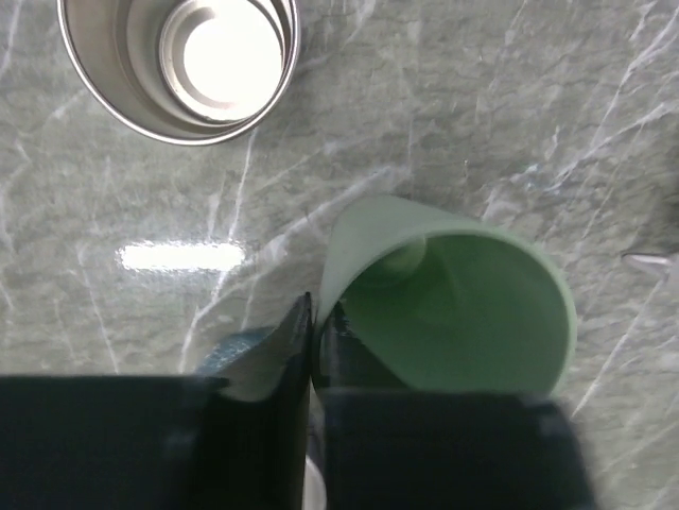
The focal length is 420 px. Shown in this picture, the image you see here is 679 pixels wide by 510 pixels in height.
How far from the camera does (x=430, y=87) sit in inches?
9.05

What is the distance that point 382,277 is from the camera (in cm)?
24.5

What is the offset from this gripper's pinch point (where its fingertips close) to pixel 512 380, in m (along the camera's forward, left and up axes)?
(0.001, -0.070, -0.027)

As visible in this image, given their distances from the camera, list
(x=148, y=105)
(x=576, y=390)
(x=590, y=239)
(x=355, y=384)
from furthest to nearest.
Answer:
(x=576, y=390)
(x=590, y=239)
(x=148, y=105)
(x=355, y=384)

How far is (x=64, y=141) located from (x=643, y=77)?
12.91 inches

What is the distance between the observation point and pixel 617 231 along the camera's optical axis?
10.64 inches

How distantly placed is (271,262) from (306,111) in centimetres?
9.0

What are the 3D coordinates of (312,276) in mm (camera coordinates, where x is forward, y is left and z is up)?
(257, 16, -12)

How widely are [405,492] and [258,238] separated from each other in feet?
0.736

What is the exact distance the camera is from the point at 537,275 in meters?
0.146

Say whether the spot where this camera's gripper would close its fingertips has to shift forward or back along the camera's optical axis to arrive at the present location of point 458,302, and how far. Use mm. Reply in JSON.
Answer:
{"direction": "forward", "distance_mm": 47}

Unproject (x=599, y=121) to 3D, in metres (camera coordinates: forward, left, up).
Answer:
(0.246, -0.157, 0.081)

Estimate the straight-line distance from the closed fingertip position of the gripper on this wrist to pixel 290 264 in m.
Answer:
0.107

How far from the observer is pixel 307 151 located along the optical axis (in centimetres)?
23.3

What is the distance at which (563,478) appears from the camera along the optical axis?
29mm

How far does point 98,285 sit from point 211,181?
93 millimetres

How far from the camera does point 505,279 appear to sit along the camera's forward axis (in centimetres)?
16.6

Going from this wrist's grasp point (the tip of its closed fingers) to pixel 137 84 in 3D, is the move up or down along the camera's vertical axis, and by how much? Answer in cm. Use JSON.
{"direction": "up", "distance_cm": 8.9}

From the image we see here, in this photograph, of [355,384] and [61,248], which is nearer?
[355,384]

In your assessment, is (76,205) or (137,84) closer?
(137,84)

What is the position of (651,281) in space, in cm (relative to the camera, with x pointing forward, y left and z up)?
(28.5, -21.8, -1.6)

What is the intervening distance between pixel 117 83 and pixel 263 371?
0.405ft

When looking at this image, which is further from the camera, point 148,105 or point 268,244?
point 268,244

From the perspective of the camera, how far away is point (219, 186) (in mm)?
234

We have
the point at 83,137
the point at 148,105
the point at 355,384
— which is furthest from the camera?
the point at 83,137

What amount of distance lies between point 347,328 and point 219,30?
178 millimetres

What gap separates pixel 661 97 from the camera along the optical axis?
246 millimetres
